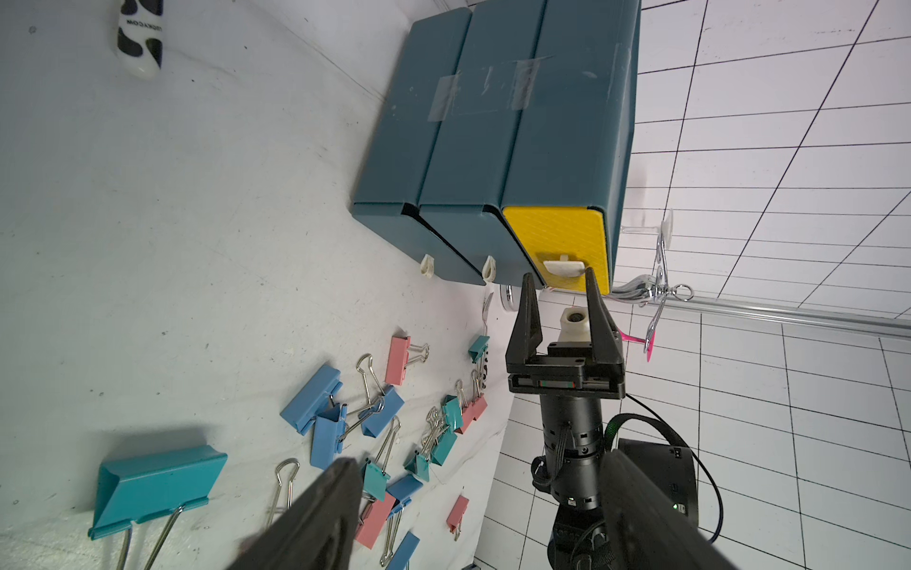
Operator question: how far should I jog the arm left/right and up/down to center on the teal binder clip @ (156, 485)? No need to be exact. 18cm left; 9cm down.
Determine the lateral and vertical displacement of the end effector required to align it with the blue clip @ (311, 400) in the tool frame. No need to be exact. 14cm left; 11cm down.
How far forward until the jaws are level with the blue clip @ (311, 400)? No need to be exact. 14cm.
